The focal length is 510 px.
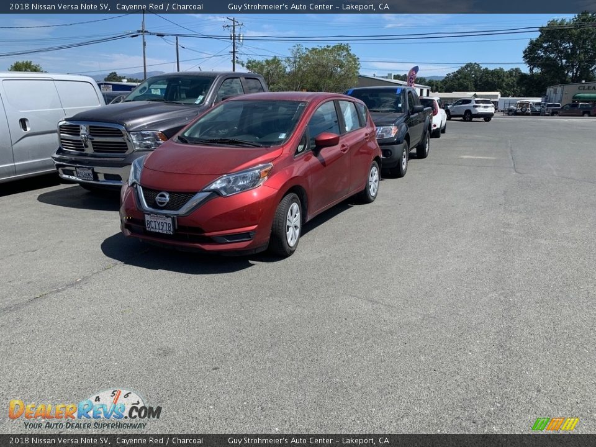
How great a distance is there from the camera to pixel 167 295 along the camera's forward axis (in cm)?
437

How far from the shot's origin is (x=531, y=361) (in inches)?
133

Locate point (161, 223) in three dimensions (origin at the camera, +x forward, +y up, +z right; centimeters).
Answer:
(486, 0, -131)

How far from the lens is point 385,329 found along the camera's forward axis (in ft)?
12.4

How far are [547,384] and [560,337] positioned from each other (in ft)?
2.37

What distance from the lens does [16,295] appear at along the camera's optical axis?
14.3ft

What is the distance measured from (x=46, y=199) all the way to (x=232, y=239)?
4751mm

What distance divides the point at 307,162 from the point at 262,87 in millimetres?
5164

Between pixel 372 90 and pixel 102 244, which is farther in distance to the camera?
pixel 372 90

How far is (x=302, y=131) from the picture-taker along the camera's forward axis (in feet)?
18.7

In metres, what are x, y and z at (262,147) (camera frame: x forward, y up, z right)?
(5.43, 0.81, -0.38)

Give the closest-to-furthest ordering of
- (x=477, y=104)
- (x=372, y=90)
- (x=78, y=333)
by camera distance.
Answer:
(x=78, y=333), (x=372, y=90), (x=477, y=104)

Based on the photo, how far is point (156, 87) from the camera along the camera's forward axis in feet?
29.5

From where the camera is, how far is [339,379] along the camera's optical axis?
10.3 feet

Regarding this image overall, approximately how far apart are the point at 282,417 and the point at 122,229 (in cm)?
320

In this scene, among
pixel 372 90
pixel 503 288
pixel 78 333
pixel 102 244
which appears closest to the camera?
pixel 78 333

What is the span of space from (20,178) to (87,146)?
1.69 m

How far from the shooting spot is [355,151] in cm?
689

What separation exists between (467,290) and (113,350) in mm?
2989

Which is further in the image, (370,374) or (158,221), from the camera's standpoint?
(158,221)

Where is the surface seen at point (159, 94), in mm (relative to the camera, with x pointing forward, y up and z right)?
(8898, 2272, -2436)

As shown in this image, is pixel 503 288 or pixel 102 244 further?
pixel 102 244

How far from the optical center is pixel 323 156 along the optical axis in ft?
19.6
